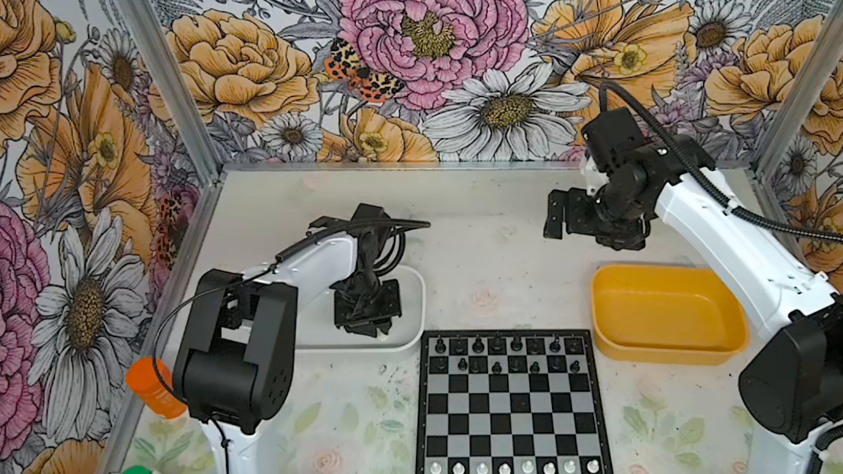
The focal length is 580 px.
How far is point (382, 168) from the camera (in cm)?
129.1
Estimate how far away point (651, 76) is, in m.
1.120
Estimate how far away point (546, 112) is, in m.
1.186
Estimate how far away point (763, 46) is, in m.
1.077
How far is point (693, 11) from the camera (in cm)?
102.5
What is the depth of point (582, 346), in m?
0.956
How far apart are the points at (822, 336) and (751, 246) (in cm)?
9.9
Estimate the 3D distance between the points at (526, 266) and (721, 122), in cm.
52.9
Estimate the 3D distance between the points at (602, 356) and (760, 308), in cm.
45.4
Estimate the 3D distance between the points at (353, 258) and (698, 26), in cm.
75.7
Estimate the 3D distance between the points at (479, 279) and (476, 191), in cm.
22.9
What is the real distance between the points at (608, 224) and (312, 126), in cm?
71.6
